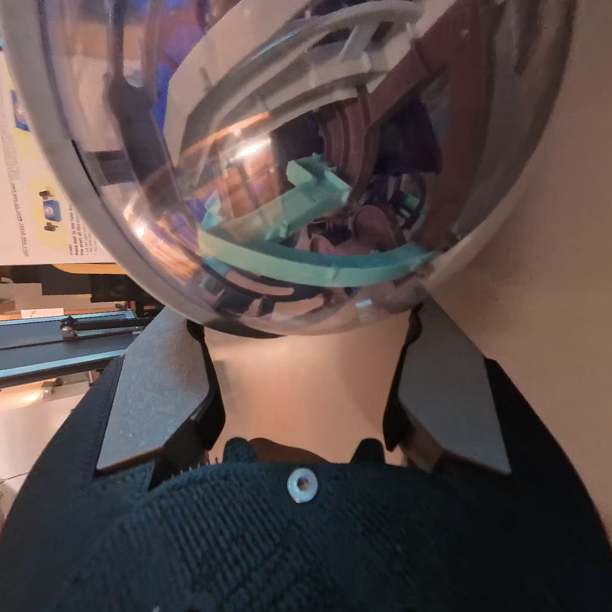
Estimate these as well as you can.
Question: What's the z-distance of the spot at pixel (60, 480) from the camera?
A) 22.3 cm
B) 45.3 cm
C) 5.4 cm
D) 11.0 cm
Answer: C)

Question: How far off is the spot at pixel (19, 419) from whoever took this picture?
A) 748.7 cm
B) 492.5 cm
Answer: B)

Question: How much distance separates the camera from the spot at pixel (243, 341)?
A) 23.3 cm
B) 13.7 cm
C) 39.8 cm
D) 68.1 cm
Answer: C)

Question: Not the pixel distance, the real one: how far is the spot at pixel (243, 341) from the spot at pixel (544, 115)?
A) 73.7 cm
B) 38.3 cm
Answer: B)

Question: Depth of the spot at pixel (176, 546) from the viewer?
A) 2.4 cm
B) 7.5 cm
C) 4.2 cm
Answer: C)

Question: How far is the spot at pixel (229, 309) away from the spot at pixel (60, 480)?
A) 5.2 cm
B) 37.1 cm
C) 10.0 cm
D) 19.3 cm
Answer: A)

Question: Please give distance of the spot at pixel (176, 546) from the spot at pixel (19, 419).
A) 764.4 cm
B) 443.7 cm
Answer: A)

